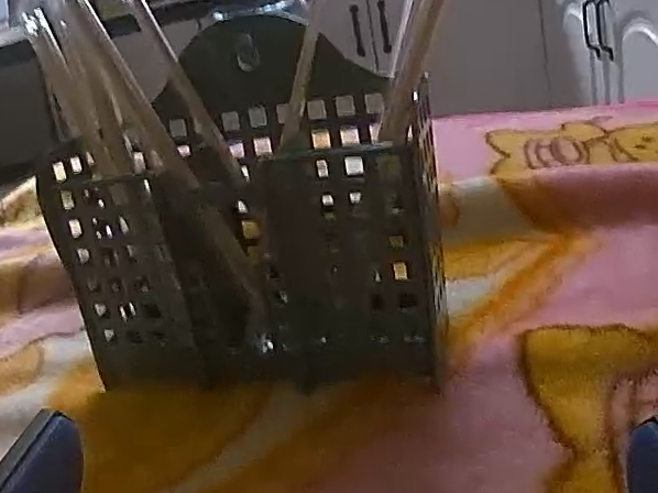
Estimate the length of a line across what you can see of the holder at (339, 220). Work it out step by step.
True size ≈ 17.5 cm
Edges: (236, 17), (245, 378)
Size in pixels = sqrt((245 - 236)^2 + (378 - 17)^2) = 361 px
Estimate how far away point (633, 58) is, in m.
0.99
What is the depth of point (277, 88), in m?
0.33
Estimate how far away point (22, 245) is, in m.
0.55
